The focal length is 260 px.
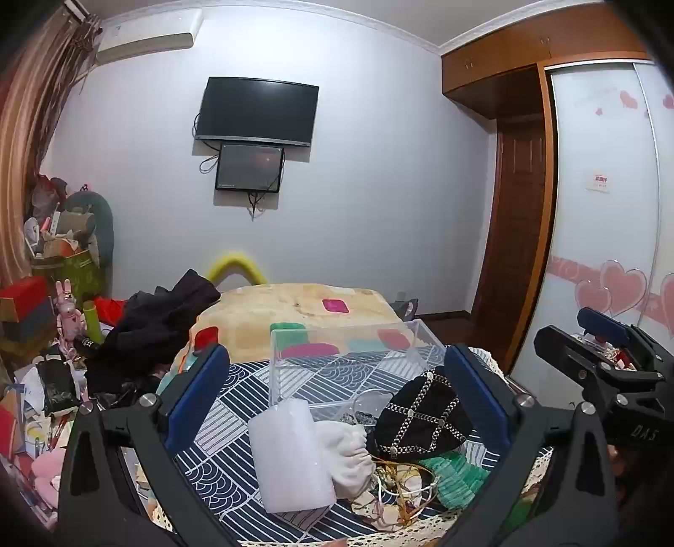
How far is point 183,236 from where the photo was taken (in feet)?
4.627

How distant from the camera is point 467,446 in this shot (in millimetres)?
257

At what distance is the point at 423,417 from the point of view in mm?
249

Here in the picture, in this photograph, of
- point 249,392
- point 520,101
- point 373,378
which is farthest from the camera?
point 520,101

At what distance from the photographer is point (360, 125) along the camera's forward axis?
1.579m

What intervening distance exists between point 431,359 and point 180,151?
66.00 inches

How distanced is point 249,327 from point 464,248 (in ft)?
6.816

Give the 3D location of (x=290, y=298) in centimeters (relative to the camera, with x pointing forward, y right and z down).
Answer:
(89.8, -16.9, 9.5)

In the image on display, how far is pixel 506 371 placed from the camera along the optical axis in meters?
1.234

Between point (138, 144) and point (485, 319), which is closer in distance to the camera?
point (138, 144)

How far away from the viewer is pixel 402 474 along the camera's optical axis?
8.18 inches

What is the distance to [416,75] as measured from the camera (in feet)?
5.178

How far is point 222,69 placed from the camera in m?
1.169

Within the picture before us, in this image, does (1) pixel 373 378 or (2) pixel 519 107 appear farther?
(2) pixel 519 107

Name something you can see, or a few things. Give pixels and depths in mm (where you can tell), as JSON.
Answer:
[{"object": "white foam block", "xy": [291, 455], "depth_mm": 182}, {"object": "white drawstring pouch", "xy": [348, 457], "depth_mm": 210}, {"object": "television", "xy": [257, 112], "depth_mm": 1296}, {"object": "wardrobe", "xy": [611, 211]}, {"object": "clear plastic box", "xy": [350, 362]}]

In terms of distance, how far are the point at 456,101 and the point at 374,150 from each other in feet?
3.359

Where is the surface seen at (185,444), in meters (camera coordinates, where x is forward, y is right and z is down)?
(0.063, -0.053, 0.060)

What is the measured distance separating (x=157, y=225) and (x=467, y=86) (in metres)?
2.414
